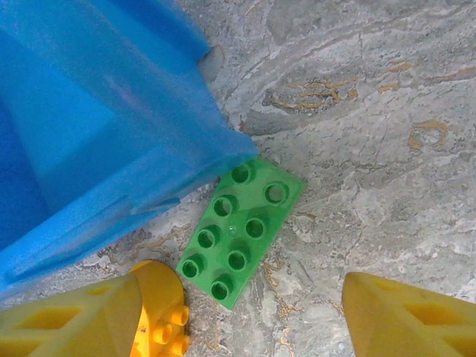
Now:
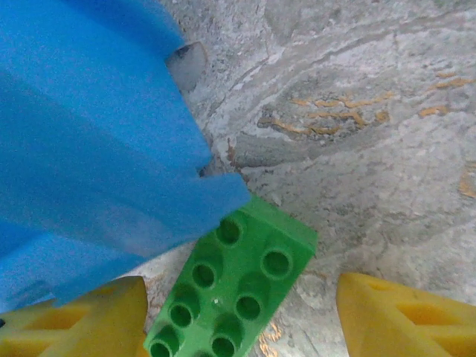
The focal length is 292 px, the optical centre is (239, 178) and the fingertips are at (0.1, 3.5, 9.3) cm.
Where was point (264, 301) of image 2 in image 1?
[266, 224]
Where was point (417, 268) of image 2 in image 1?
[381, 205]
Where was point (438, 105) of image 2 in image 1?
[391, 84]
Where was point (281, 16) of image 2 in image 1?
[278, 24]
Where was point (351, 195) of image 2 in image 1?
[331, 152]
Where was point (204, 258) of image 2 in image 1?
[222, 196]
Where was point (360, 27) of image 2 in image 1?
[335, 30]
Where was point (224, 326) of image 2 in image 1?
[237, 247]
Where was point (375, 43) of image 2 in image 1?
[346, 41]
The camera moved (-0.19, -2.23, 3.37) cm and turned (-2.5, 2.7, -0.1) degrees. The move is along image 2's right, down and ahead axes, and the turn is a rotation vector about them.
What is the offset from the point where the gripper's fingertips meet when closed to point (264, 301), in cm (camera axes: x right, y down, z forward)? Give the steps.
Same point in image 1: (266, 224)
Lens distortion: small
Corrected for the turn = (266, 224) rotated by (2.5, -2.7, 0.1) degrees = (252, 211)
Shift in y = 211 - 301 = -90 px
Pixels from centre = 211 - 178 = 33 px
Depth = (focal length * move down - pixels from centre * move ahead) / shift = (292 * (-2.23) - 33 * 3.37) / (-90) = (-651.16 - 111.21) / (-90) = -762.37 / (-90) = 8.5 cm
Right of the camera = (x - centre x) * depth / focal length = (264 - 239) * 8.5 / 292 = 0.7 cm
Down from the camera = (y - centre y) * depth / focal length = (301 - 178) * 8.5 / 292 = 3.6 cm
Offset = (right, down, depth) - fingertips = (0.7, 3.6, 8.5) - (0.1, 3.5, 9.3) = (0.6, 0.1, -0.8) cm
Between the fingers? yes
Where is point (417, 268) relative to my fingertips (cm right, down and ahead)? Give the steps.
Same point in image 1: (381, 205)
Lens distortion: small
Corrected for the turn = (381, 205) rotated by (2.5, -2.7, 0.1) degrees = (364, 192)
Shift in y = 192 - 268 = -76 px
Pixels from centre = 192 - 178 = 14 px
Depth = (focal length * move down - pixels from centre * move ahead) / shift = (292 * (-2.23) - 14 * 3.37) / (-76) = (-651.16 - 47.18) / (-76) = -698.34 / (-76) = 9.2 cm
Right of the camera = (x - centre x) * depth / focal length = (417 - 239) * 9.2 / 292 = 5.6 cm
Down from the camera = (y - centre y) * depth / focal length = (268 - 178) * 9.2 / 292 = 2.8 cm
Offset = (right, down, depth) - fingertips = (5.6, 2.8, 9.2) - (0.1, 3.5, 9.3) = (5.5, -0.7, -0.1) cm
Between the fingers? no
